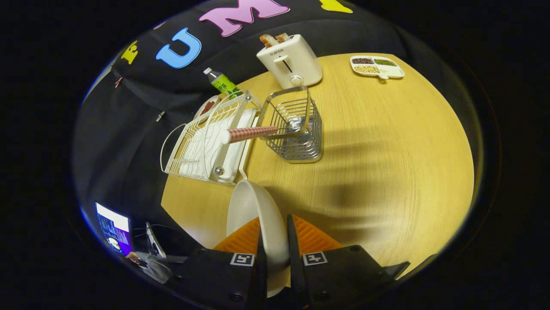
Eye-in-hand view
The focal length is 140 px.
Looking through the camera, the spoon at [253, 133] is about 0.144 m away.
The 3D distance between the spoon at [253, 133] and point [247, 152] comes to 0.182 m.
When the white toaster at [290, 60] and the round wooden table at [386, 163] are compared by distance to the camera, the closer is the round wooden table.
